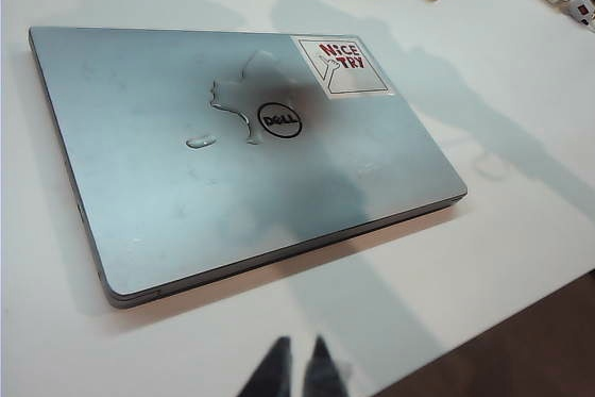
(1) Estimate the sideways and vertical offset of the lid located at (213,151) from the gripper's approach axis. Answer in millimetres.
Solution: 96 millimetres left and 89 millimetres down
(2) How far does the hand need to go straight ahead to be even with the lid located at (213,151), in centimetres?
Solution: about 25.6 centimetres
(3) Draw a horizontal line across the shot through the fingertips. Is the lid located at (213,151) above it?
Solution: yes
